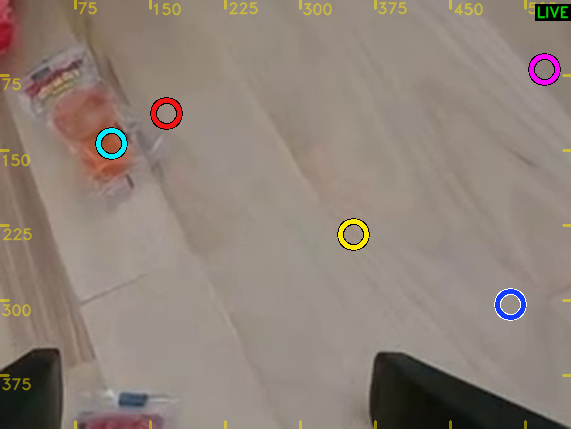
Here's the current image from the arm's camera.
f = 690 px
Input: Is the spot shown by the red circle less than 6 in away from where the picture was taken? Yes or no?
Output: no
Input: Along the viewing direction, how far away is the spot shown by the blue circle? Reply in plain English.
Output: About 9.1 in.
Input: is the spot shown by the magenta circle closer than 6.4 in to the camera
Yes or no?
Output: no
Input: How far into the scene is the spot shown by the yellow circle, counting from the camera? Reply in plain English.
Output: About 9.7 in.
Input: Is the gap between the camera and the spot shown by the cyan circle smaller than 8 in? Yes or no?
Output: no
